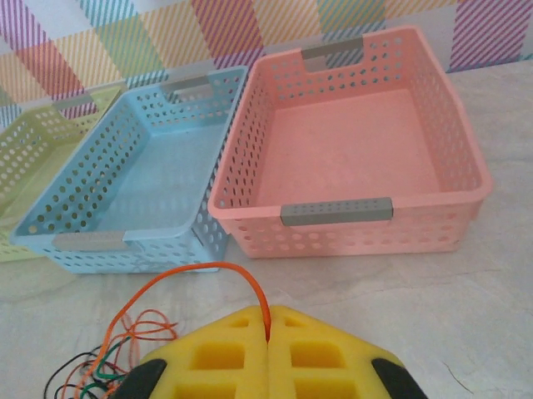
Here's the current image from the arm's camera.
**Question:** width of the grey handle strip at (371, 209)?
**Answer:** About 0.016 m

**Question:** Check the length of the grey handle strip at (371, 209).
**Answer:** About 0.079 m

**Question:** closer to camera: the green basket at (42, 139) or the grey handle strip at (371, 209)?
**Answer:** The grey handle strip

**Question:** From this photo, how wide is the pink basket at (354, 160)?
**Answer:** About 0.213 m

**Question:** Distance of the pink basket at (354, 160) from the lens?
**Answer:** About 0.380 m

**Question:** How far back from the lens is the blue basket at (122, 209)?
**Answer:** About 0.437 m

